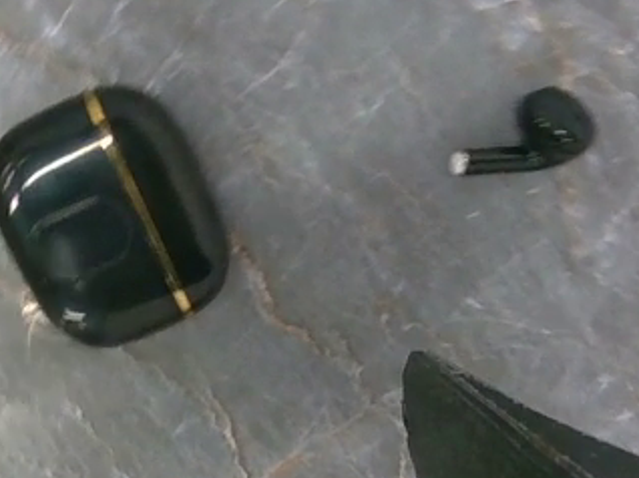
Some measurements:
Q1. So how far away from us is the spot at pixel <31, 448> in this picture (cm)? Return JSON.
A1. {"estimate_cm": 18.2}

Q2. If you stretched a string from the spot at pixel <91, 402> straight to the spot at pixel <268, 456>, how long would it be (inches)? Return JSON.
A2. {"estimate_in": 1.8}

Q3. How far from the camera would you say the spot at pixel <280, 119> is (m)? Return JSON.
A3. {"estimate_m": 0.182}

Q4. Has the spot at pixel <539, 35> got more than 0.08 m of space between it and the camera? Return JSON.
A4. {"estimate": true}

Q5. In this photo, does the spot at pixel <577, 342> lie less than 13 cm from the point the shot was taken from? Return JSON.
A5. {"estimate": false}

